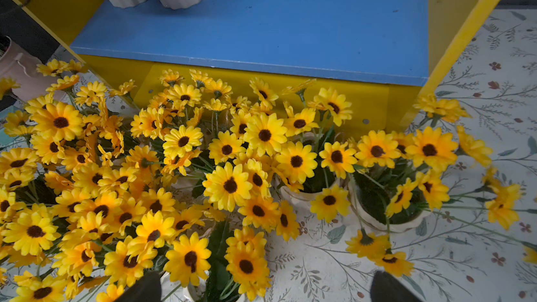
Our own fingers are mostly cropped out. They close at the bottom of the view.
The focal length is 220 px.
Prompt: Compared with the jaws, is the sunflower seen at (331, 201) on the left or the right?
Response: Aligning the TCP with the sunflower seen at (331, 201) requires a shift to the right.

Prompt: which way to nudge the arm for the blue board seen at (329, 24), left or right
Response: In the photo, the blue board is found to the right of the gripper.

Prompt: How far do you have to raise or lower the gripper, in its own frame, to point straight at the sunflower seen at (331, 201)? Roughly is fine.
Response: In the gripper's frame, the vertical correction needed to align with the sunflower seen at (331, 201) is 36mm down.

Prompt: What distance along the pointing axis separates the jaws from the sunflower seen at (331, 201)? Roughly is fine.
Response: The fingertips would draw even with the sunflower seen at (331, 201) after a forward move of 106mm.

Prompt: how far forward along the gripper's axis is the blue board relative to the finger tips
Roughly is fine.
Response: Moving straight along its axis, the tool tip reaches the level of the blue board after 245mm.

